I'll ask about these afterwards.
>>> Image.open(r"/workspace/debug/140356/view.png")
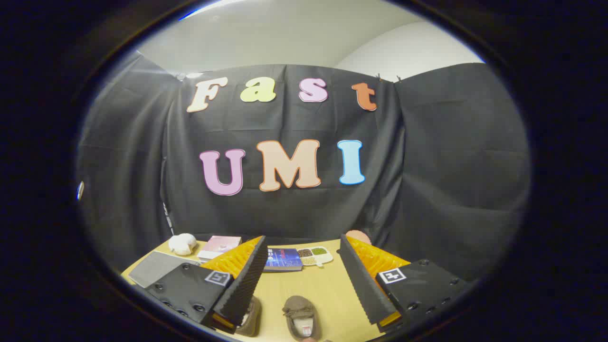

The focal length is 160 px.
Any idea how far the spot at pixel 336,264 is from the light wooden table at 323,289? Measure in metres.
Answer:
0.191
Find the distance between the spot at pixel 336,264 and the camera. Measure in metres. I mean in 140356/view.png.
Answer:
0.583
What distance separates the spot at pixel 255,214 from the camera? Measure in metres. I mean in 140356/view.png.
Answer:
0.905
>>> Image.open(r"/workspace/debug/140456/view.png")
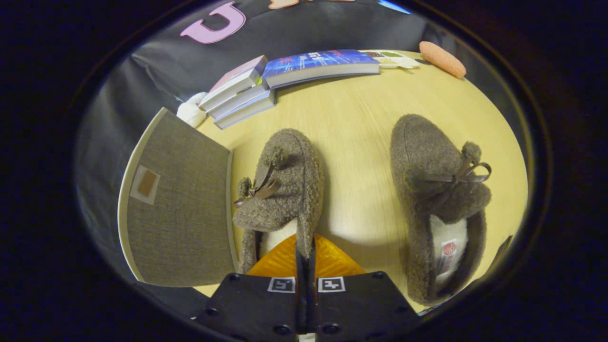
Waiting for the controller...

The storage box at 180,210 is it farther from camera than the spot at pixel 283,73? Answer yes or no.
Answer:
No.
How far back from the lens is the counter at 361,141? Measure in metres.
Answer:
0.204
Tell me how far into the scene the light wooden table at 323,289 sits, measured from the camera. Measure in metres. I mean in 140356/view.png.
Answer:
0.408
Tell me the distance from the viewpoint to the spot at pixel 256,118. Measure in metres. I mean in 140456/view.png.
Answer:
0.311
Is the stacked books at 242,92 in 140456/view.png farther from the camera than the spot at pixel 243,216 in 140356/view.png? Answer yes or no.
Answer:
No.
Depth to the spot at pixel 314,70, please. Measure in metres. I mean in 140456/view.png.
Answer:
0.254
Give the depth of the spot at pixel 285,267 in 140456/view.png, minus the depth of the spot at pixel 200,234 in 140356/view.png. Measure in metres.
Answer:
-0.738
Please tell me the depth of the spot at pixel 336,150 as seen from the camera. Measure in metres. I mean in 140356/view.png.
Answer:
0.959
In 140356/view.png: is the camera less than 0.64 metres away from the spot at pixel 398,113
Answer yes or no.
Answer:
No.
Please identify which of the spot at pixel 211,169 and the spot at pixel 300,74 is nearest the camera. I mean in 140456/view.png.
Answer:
spot at pixel 211,169
